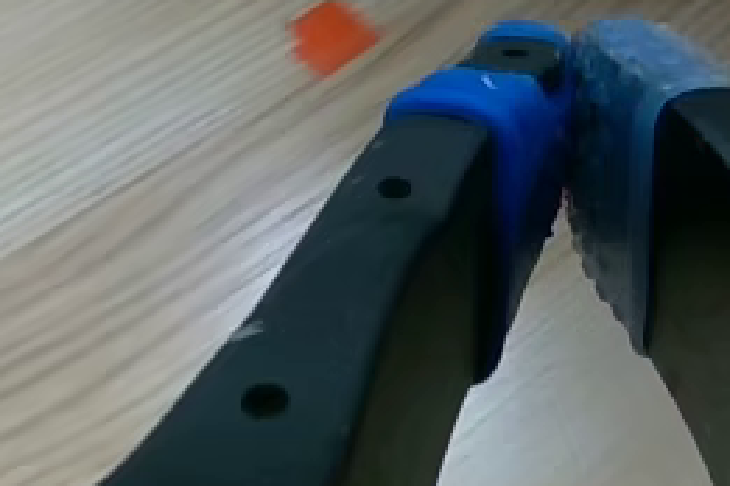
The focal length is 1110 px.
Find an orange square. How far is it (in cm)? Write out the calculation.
Position in the image: (328, 34)
Opposite edges: (295, 58), (360, 15)
Size in pixels = √((360 - 295)² + (58 - 15)²) = 78 px
Real size ≈ 2.0 cm
Depth = focal length × real size / size in pixels = 1110 × 2.0 / 78 = 28.5 cm
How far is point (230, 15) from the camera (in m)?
0.279
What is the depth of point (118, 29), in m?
0.276
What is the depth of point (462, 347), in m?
0.104
